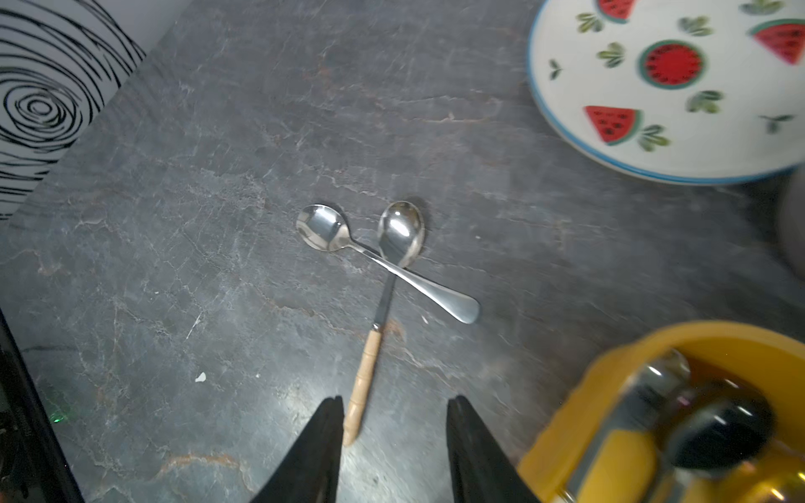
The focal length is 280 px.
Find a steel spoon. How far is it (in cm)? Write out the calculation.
Pixel: (323, 227)
Edges: (299, 216), (479, 306)
Size in the image = sqrt((479 - 299)^2 + (306 - 216)^2) = 201 px
Physical size: about 16.3 cm
Distance = focal length * physical size / size in the image = 280 * 16.3 / 201 = 22.7 cm
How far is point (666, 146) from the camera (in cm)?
19.5
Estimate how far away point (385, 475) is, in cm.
19.3
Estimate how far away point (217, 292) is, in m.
0.261
